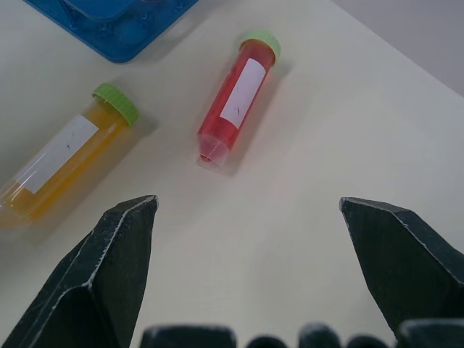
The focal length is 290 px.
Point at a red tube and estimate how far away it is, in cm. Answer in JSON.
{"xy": [226, 116], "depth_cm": 21.8}
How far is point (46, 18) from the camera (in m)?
0.253
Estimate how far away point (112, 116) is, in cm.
20.6
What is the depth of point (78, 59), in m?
0.243
